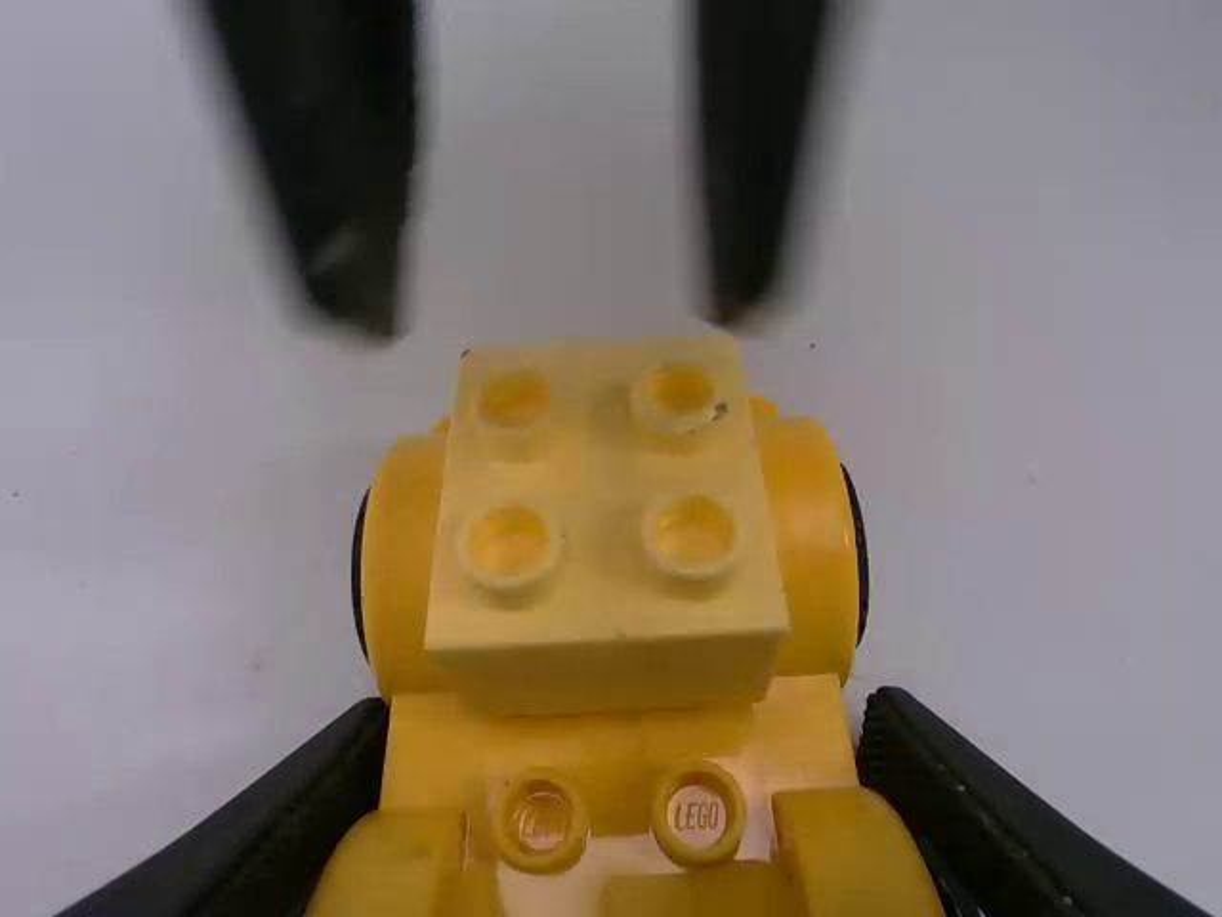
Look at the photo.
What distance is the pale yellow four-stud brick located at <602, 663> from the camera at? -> I'd estimate 6.8 cm.
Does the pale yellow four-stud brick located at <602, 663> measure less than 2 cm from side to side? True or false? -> false
